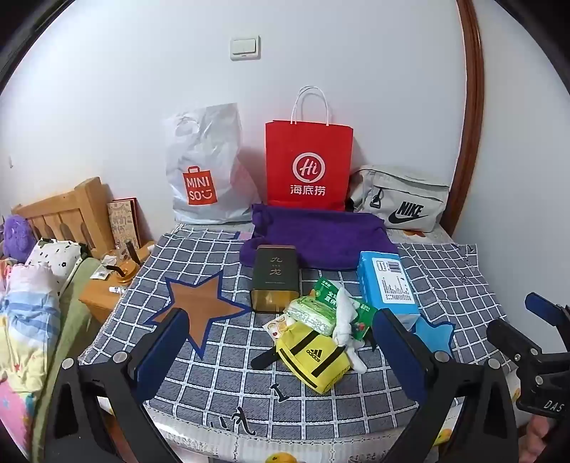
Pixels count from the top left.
[request] If you ran np.flipud on the photo, which side would the tissue box at pixel (388, 281) appear on, right or left?
[reply] right
[request] For a grab at the centre of this view, which way would the grab be too far relative to the tissue box at pixel (388, 281), right or left?
[reply] left
